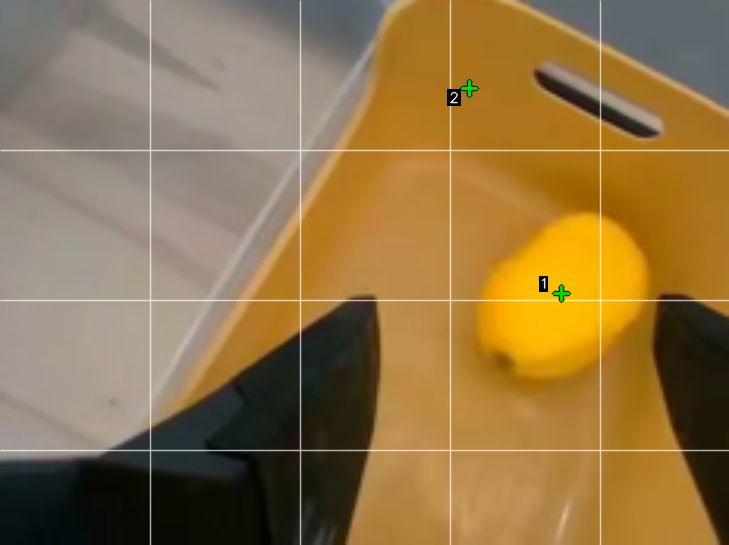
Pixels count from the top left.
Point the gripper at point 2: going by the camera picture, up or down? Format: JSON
{"estimate": "up"}
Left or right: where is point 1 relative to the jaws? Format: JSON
{"estimate": "right"}
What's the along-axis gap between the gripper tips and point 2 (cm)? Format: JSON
{"estimate_cm": 14}
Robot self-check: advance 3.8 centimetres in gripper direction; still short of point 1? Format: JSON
{"estimate": true}
